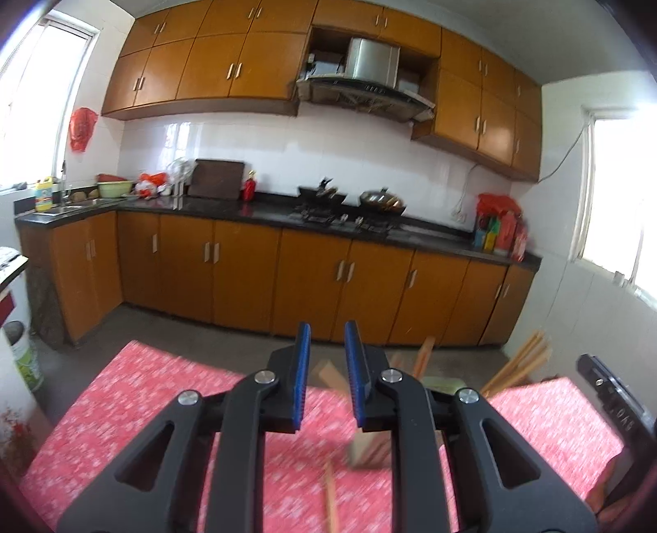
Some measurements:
**Question:** What's the camera's distance to the red-clothed table seen at (x=144, y=402)? Round it.
**Answer:** 1 foot.

**Question:** How far away from the viewer does the surface at (x=306, y=117) sit? Round it.
**Answer:** 5 feet.

**Question:** camera distance: the surface at (x=455, y=341) less than the surface at (x=206, y=91)? Reply YES or NO.
**Answer:** NO.

**Question:** Camera-to-surface at (x=498, y=201) range? Round it.
**Answer:** 6 feet.

**Question:** the surface at (x=432, y=272) vs the surface at (x=280, y=413), which is further away
**Answer:** The surface at (x=432, y=272).

**Question:** What is the distance between the surface at (x=432, y=272) and the red-clothed table seen at (x=144, y=402), measured point to point? Round it.
**Answer:** 5 feet.

